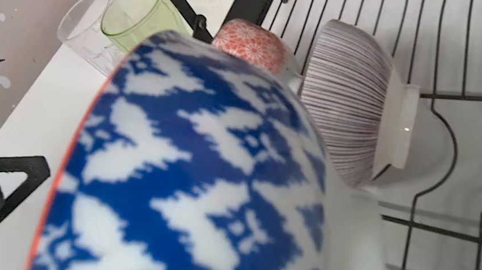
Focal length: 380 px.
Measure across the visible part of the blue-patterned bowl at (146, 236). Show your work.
Physical size: about 4.6 cm
Opposite edges: (39, 228), (320, 251)
Size in pixels = sqrt((320 - 39)^2 + (251 - 228)^2) = 282 px
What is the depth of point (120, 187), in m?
0.060
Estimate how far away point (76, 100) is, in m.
0.543
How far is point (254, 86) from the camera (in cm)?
8.2
